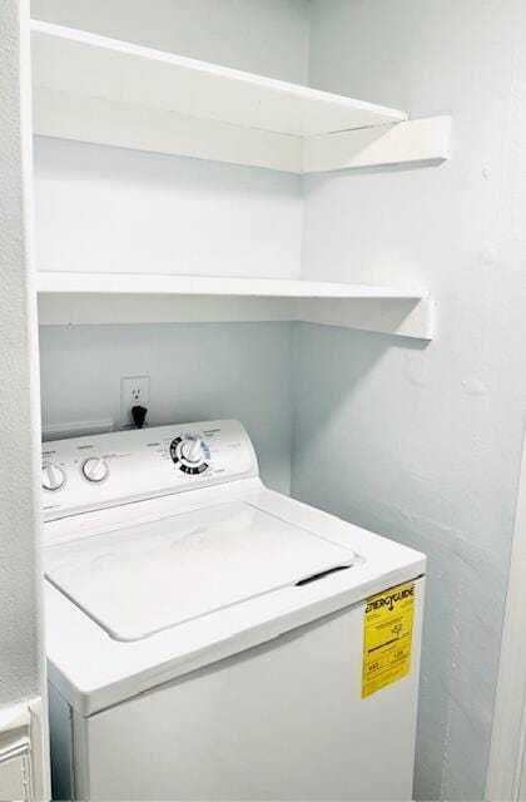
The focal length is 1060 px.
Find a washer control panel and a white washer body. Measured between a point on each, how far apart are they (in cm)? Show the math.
Washer control panel: at (140, 464), depth ≈ 229.0 cm
White washer body: at (212, 628), depth ≈ 184.9 cm
Offset in the image plane ≈ 31.5 cm
Depth offset = 229.0 - 184.9 = 44.1 cm
Straight-line distance = √(offset in the image plane² + depth offset²) = √(31.5² + 44.1²) = 54.2 cm
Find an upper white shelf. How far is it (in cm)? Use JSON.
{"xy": [197, 104], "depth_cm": 227.4}
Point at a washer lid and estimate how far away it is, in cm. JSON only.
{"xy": [185, 565], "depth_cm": 202.8}
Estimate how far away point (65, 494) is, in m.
2.177
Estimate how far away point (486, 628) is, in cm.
229.5
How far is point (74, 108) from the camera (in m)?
2.217
